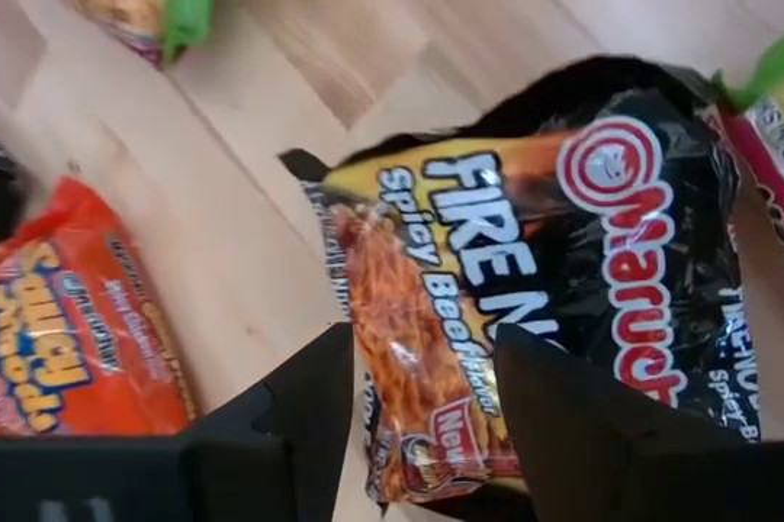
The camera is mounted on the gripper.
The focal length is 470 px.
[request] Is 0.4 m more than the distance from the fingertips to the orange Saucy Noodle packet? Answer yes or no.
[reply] Yes.
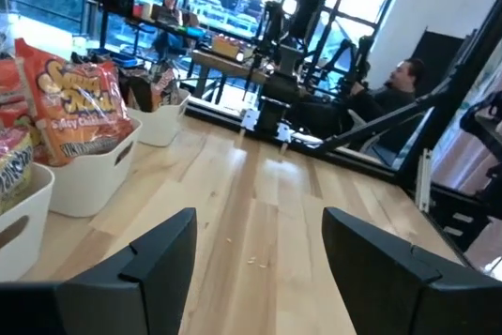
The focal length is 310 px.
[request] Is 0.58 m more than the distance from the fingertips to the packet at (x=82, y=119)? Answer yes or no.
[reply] Yes.
